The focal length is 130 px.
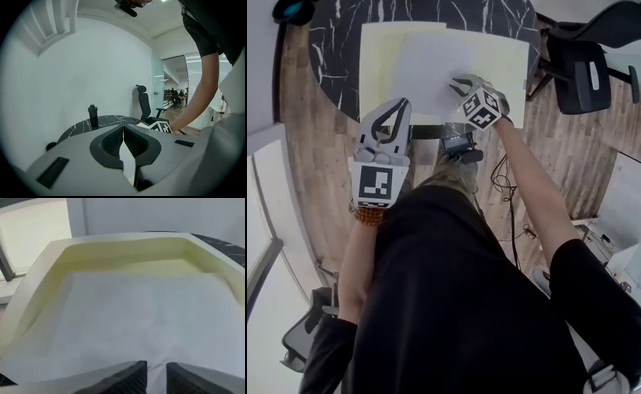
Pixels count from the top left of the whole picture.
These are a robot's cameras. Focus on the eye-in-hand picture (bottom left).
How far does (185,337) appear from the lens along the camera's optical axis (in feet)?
0.398

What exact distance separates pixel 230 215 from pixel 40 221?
5.546 ft

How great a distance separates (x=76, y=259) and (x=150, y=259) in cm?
13.9

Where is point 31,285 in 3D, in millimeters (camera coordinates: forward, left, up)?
(178, 127, 14)

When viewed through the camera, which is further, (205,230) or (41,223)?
(41,223)

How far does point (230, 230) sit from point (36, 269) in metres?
0.938

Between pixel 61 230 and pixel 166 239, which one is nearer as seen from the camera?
pixel 166 239

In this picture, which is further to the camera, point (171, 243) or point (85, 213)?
point (85, 213)

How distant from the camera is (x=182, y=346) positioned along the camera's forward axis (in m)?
0.117

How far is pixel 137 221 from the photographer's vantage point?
0.925 metres

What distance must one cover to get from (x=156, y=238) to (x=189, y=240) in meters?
0.071

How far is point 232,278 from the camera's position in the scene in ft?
0.557

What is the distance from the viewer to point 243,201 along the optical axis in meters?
0.459

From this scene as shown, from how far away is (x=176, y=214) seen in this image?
2.814 feet

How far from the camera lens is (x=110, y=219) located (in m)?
0.927

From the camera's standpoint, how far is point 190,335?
0.398 feet

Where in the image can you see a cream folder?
[124, 255]

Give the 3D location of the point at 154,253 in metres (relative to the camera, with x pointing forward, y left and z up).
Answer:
(0.254, -0.061, 0.084)
